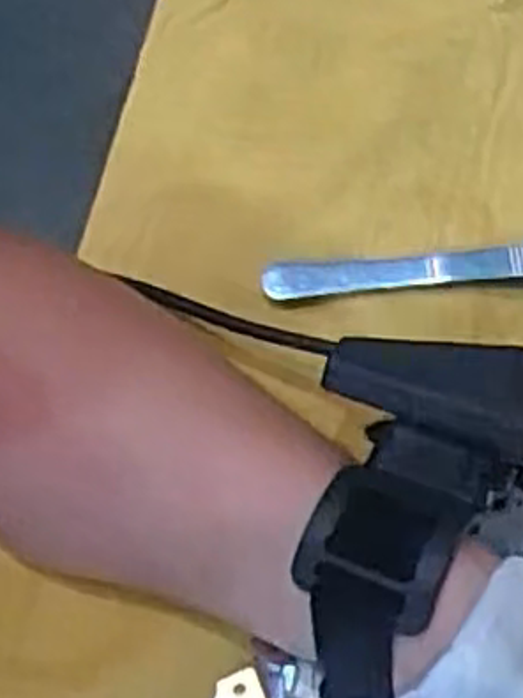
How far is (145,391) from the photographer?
1.007 ft

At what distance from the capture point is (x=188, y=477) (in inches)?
11.55

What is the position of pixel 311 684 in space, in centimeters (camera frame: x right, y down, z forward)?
(1.4, 9.5, 32.3)

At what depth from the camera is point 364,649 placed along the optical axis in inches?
10.74

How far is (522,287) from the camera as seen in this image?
0.364 metres

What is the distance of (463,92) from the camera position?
381mm

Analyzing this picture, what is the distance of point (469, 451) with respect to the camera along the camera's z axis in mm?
290

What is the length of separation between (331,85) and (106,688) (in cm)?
20.8

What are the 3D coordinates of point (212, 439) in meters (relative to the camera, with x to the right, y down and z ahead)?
(-0.012, 0.023, 0.296)

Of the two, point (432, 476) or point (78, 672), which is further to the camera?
point (78, 672)

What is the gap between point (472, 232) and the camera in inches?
15.16

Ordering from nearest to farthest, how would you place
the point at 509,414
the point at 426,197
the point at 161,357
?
1. the point at 509,414
2. the point at 161,357
3. the point at 426,197

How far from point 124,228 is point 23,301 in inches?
2.94

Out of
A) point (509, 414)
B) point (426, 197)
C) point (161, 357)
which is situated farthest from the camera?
point (426, 197)

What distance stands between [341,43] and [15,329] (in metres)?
0.160

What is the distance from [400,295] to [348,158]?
0.052 m

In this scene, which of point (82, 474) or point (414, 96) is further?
point (414, 96)

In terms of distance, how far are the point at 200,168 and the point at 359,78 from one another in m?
0.062

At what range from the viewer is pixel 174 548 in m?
0.304

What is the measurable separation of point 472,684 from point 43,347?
0.469 ft

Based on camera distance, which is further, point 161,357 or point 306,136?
point 306,136

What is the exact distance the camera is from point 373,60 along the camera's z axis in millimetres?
388

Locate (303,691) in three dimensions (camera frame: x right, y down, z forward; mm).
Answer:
(12, 97, 324)
